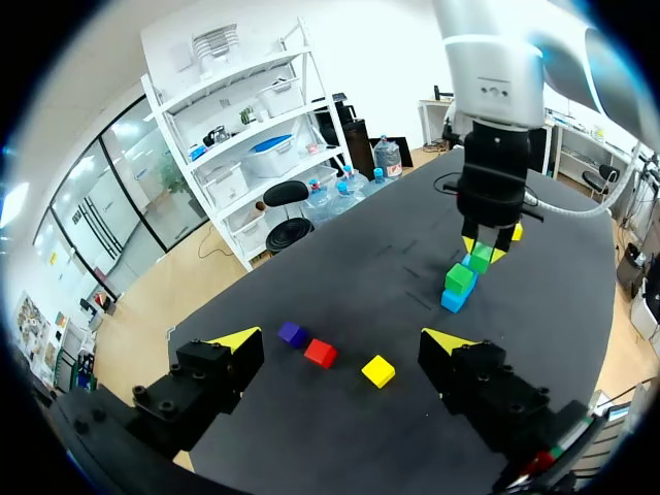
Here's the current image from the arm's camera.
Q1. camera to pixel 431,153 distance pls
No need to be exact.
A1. 237cm

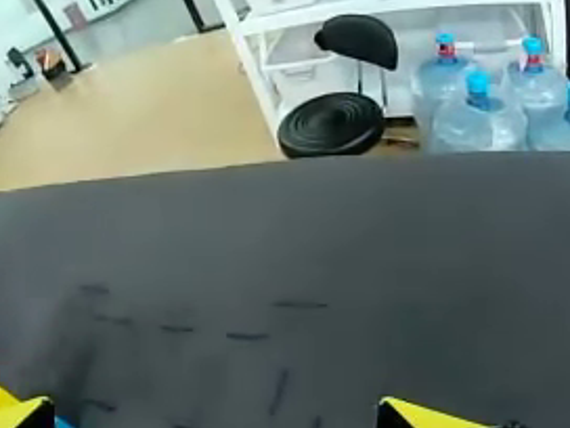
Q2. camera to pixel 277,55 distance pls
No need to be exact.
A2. 167cm

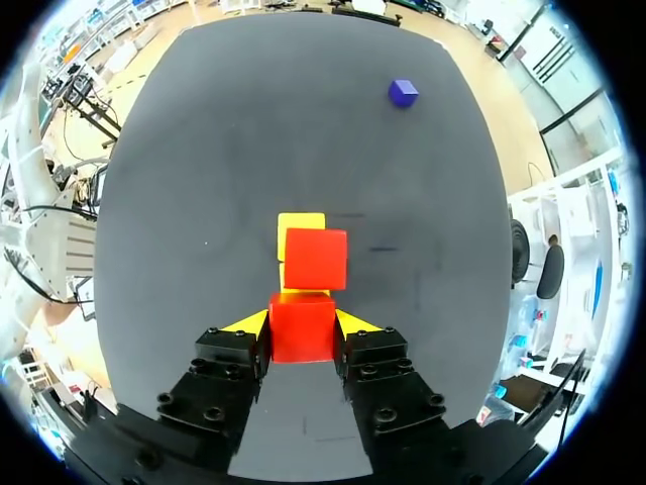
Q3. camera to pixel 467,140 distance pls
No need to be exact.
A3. 25cm

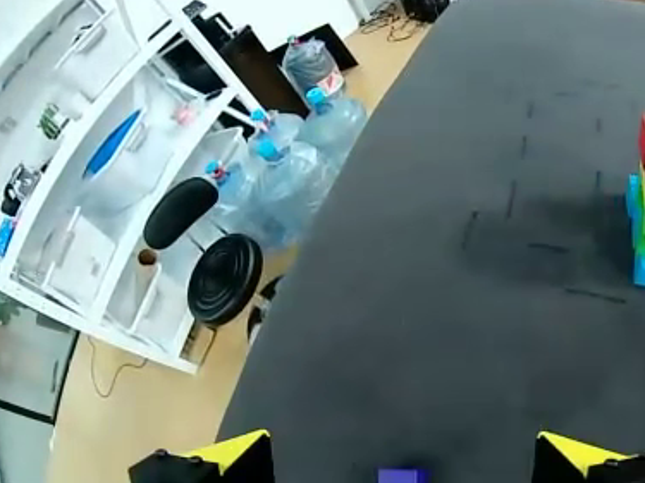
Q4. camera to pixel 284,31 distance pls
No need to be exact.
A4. 209cm

